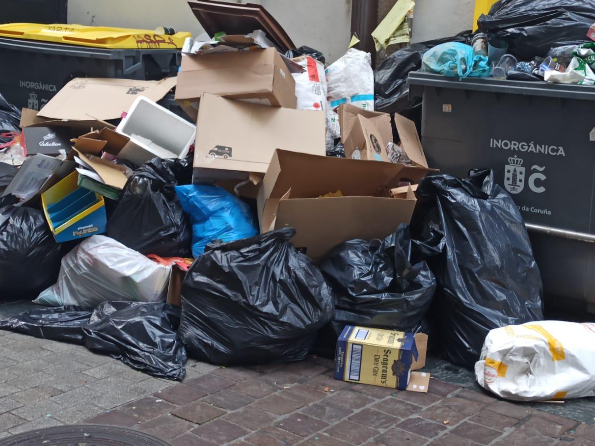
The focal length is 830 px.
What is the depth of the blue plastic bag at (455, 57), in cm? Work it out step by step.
Edges: (421, 58), (490, 69)
Real span: about 33.0 cm
Span in pixels = sqrt((490 - 421)^2 + (69 - 58)^2) = 70 px
Depth = focal length * real span / span in pixels = 830 * 33.0 / 70 = 391.3 cm
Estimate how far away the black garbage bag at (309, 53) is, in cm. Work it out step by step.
Edges: (287, 52), (325, 60)
Real span: about 24.1 cm
Span in pixels = sqrt((325 - 287)^2 + (60 - 52)^2) = 39 px
Depth = focal length * real span / span in pixels = 830 * 24.1 / 39 = 512.9 cm
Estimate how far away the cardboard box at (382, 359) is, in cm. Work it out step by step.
Edges: (335, 365), (429, 374)
Real span: about 38.1 cm
Span in pixels = sqrt((429 - 335)^2 + (374 - 365)^2) = 94 px
Depth = focal length * real span / span in pixels = 830 * 38.1 / 94 = 336.4 cm
